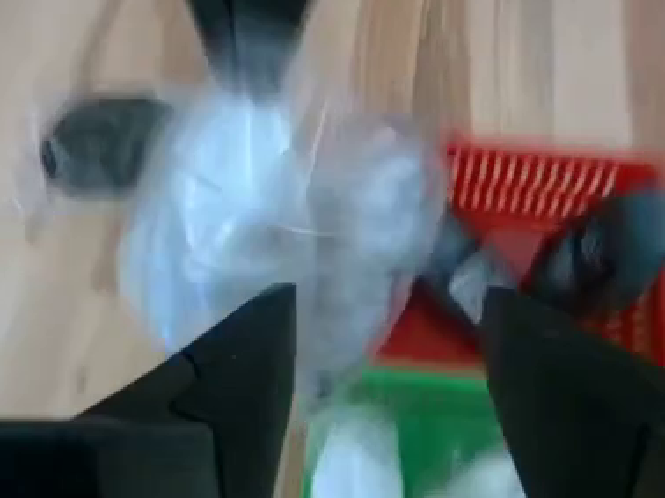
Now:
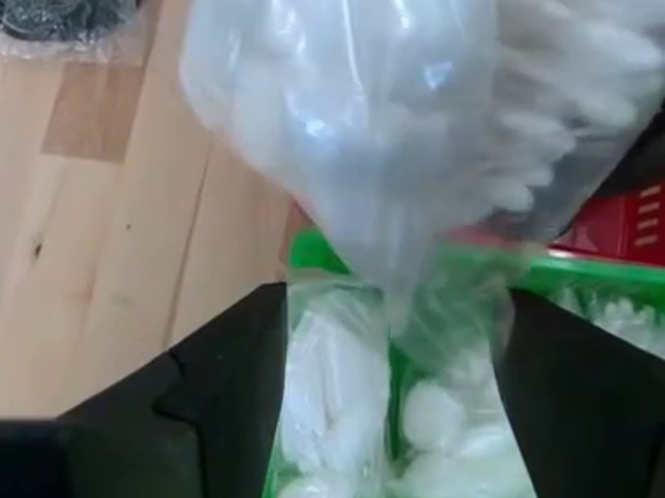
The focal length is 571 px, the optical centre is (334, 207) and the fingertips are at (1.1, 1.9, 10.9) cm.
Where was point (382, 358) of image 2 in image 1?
[395, 474]
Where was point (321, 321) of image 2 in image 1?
[345, 445]
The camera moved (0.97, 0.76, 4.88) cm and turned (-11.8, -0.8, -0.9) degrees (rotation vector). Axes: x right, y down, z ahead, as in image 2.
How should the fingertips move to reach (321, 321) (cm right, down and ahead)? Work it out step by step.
In image 1: (345, 445)
Lens distortion: small
Without the rotation = (345, 445) rotated by (11.8, 0.8, 0.9) degrees = (349, 316)
Parallax in x = 349 - 321 = 28 px
Pixels from centre = 349 - 334 = 15 px
Depth = (focal length · move right - pixels from centre · move ahead) / parallax = (571 · 0.97 - 15 · 4.88) / 28 = (553.87 - 73.2) / 28 = 480.67 / 28 = 17.2 cm
Right of the camera = (x - centre x) · depth / focal length = (321 - 334) · 17.2 / 571 = -0.4 cm
Down from the camera = (y - centre y) · depth / focal length = (321 - 207) · 17.2 / 571 = 3.4 cm
Offset = (right, down, depth) - fingertips = (-0.4, 3.4, 17.2) - (1.1, 1.9, 10.9) = (-1.5, 1.5, 6.3) cm
Is that point where the fingertips would close? no
